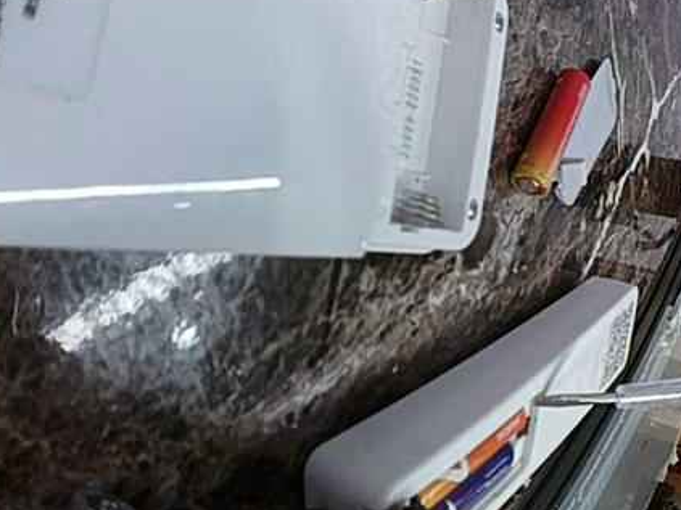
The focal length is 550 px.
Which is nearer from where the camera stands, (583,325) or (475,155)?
(475,155)

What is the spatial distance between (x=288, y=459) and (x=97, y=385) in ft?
0.14

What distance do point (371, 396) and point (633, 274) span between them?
212 mm

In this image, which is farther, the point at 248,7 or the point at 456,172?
the point at 456,172

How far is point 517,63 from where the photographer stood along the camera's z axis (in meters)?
0.13

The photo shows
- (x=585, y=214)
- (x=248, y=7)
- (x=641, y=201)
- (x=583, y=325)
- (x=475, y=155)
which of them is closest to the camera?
(x=248, y=7)

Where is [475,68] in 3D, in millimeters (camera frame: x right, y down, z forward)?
(24, -34, 94)

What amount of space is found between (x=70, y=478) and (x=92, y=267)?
30 mm

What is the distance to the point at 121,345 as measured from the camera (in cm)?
6.9

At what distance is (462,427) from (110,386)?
2.66 inches

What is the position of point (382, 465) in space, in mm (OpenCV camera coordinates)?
(7, 37, 92)

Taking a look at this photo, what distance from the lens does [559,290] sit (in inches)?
7.02

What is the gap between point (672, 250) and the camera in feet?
1.14

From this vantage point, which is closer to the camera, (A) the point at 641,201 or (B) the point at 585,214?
(B) the point at 585,214

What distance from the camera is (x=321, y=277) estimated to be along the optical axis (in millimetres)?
94

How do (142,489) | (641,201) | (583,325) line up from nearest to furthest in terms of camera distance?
(142,489) < (583,325) < (641,201)

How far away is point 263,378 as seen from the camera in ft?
0.29

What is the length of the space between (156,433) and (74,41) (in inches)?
2.20

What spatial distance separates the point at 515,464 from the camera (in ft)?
0.42

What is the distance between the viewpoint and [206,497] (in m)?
0.08

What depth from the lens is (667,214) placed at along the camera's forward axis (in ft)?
1.02

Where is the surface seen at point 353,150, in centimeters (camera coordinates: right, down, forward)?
(0.2, -1.3, 6.9)

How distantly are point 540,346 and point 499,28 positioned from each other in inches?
3.26
